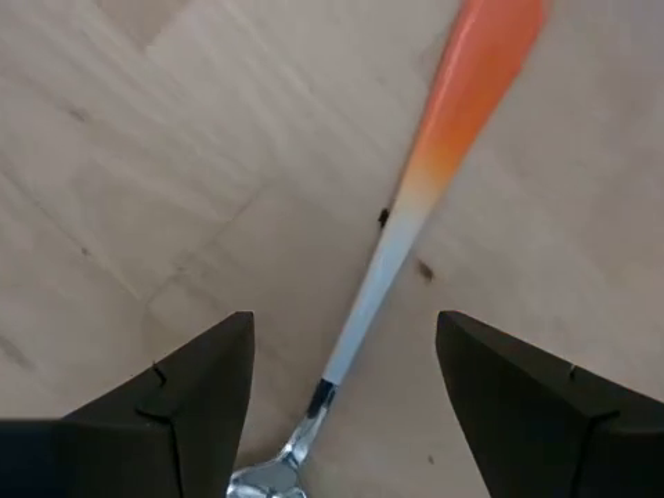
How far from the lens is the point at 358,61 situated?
0.118 m

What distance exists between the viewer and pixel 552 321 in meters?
0.129

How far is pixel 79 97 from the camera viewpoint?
0.111 metres

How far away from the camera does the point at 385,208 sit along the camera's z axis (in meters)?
0.121

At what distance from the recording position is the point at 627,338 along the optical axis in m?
0.132

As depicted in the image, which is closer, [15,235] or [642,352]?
[15,235]

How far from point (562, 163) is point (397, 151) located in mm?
46

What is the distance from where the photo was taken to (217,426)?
75 mm

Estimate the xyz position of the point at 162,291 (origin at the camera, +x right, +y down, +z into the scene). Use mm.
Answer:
(-46, 11, 117)

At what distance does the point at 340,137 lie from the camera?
119 mm

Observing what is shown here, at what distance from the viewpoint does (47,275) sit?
0.113 meters

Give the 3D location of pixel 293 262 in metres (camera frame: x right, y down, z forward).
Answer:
(-0.010, 0.004, 0.120)

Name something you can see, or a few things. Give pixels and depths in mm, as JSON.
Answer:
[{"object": "pale shaft", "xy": [375, 299], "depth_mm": 122}]

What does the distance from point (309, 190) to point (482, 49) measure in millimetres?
58

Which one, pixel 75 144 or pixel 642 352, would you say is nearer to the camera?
pixel 75 144

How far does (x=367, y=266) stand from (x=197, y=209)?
48 millimetres

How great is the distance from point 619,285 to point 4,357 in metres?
0.170
